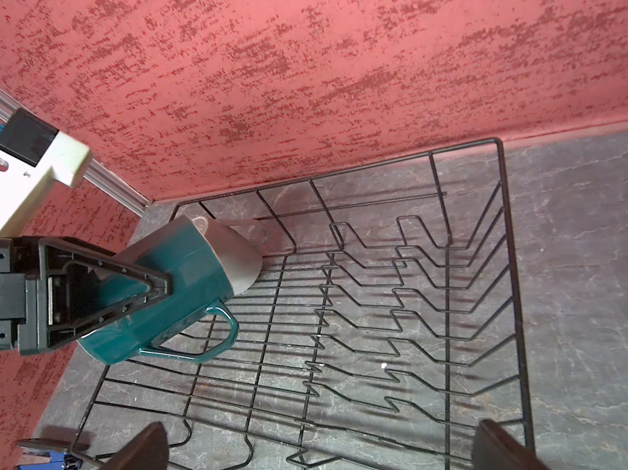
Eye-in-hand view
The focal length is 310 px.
Q: Which vertical line of a 3x3 composition grid lies farther from the teal mug: right or left?
A: Right
Q: Swinging the camera right or left would put the teal mug farther from the centre of view. Which is it?
A: Right
